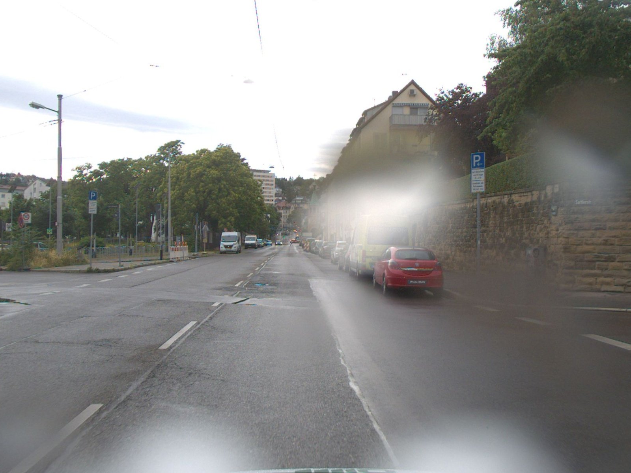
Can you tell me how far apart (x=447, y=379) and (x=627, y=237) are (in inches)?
472

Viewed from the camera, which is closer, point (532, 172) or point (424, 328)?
point (424, 328)

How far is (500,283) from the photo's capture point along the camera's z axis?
1975 centimetres

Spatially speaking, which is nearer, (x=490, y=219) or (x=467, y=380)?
(x=467, y=380)

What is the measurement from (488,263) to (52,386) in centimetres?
2037

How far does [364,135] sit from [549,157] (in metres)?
49.2

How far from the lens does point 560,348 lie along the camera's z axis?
28.3 feet

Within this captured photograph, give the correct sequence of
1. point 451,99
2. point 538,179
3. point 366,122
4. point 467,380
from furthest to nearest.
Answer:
1. point 366,122
2. point 451,99
3. point 538,179
4. point 467,380

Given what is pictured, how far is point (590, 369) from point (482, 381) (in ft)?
4.66

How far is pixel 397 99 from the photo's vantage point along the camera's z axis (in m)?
68.5

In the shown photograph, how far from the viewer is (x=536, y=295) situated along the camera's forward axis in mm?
16645

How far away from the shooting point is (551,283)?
1842cm

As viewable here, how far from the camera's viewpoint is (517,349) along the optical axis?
8716mm

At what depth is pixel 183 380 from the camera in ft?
22.5

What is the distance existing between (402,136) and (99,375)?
63.6m

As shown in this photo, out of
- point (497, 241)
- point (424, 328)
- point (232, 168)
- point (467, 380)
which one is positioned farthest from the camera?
point (232, 168)

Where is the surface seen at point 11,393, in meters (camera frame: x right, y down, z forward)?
(-3.02, 1.49, 6.33)

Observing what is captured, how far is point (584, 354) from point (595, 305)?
6838 mm

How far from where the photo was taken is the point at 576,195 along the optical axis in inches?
697

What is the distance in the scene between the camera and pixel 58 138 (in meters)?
38.1

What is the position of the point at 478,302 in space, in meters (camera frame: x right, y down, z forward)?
(4.25, 1.63, 16.63)

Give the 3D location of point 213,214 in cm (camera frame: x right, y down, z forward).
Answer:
(-1230, -254, 7707)

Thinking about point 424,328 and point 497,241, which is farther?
point 497,241
